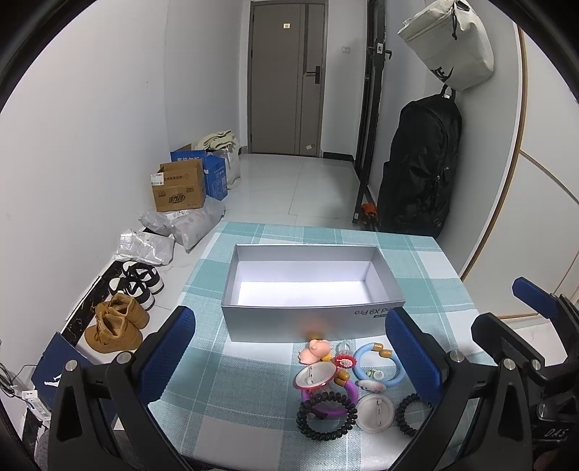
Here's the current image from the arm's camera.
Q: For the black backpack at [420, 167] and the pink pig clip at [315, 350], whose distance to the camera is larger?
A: black backpack
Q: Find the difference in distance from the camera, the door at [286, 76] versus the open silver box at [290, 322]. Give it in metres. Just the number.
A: 1.684
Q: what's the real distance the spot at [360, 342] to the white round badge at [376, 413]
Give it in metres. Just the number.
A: 0.089
